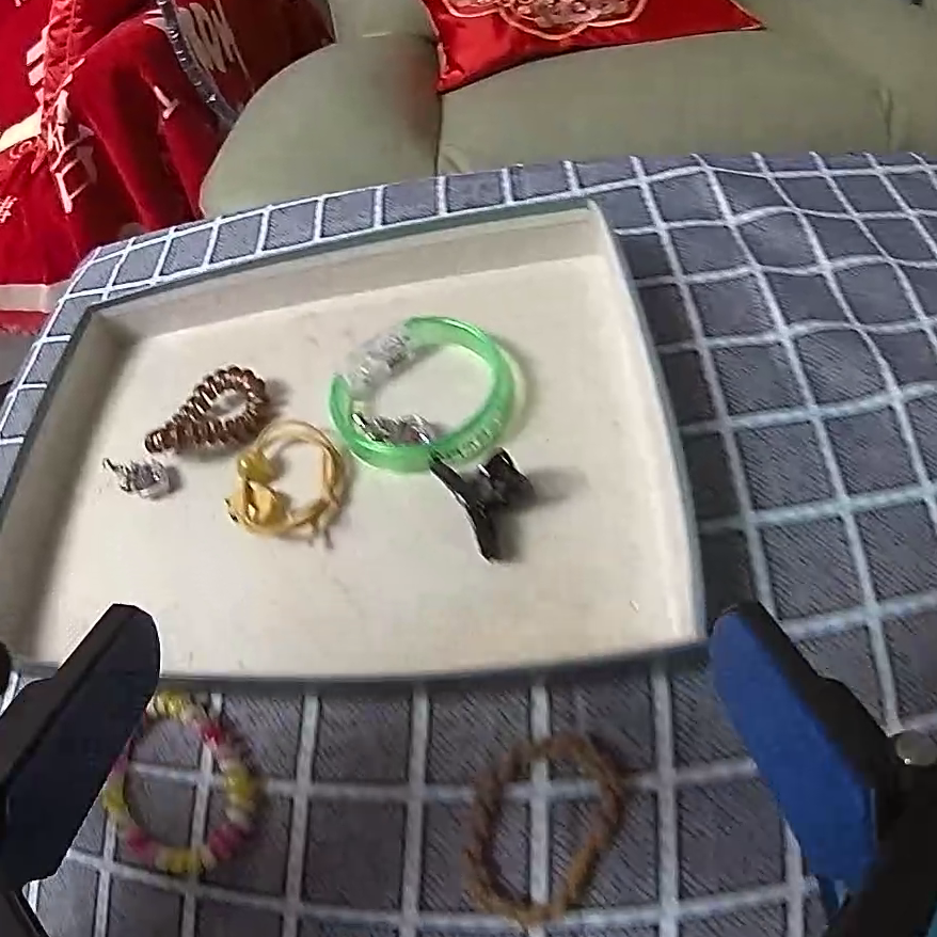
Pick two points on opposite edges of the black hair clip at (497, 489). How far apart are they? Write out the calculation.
True size ≈ 2.4 cm
Edge pixels: (465, 509), (523, 475)
Size in the image = sqrt((523 - 465)^2 + (509 - 475)^2) = 67 px
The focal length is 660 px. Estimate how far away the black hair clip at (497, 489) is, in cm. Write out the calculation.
Depth = focal length * true size / size in the image = 660 * 2.4 / 67 = 23.6 cm
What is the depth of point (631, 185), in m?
0.34
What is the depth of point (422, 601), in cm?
22.4
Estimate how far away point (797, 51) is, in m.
0.57
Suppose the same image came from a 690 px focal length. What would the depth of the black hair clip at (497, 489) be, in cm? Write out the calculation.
Depth = focal length * true size / size in the image = 690 * 2.4 / 67 = 24.7 cm
